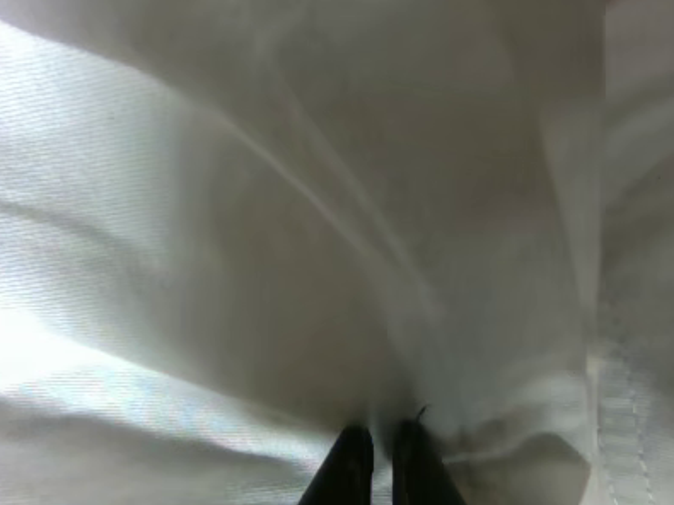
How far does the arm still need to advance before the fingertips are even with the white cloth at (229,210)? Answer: About 0.8 cm.
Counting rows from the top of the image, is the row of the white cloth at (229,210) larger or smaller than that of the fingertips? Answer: Smaller.
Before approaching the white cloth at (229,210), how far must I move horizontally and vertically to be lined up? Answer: 2.3 cm left / 4.4 cm up.
